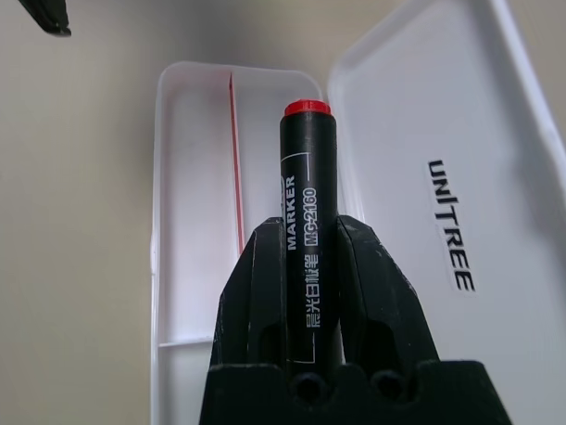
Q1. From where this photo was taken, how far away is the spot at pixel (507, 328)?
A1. 122mm

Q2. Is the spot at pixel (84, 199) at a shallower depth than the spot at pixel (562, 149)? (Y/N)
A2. N

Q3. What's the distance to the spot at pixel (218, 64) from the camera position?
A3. 206mm

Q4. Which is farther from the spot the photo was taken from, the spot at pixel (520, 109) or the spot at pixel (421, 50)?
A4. the spot at pixel (421, 50)

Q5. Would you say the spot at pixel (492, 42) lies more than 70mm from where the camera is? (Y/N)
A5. Y

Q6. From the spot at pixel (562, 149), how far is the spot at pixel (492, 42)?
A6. 51mm

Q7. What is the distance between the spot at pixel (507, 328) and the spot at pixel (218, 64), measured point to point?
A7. 186mm

